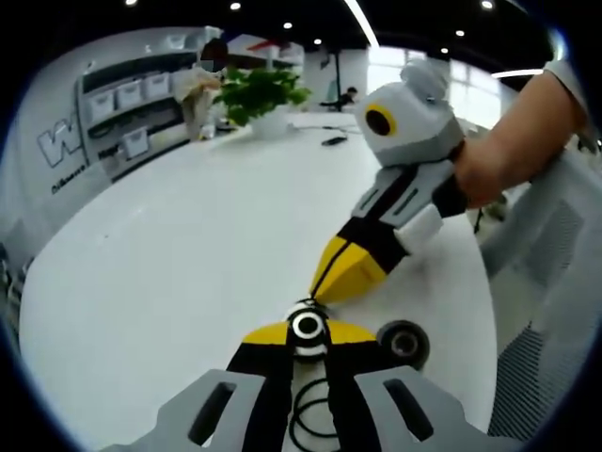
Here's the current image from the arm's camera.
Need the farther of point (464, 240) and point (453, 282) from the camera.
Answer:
point (464, 240)
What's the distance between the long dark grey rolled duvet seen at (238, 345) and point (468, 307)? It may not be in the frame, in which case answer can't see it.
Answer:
can't see it
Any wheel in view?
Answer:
yes
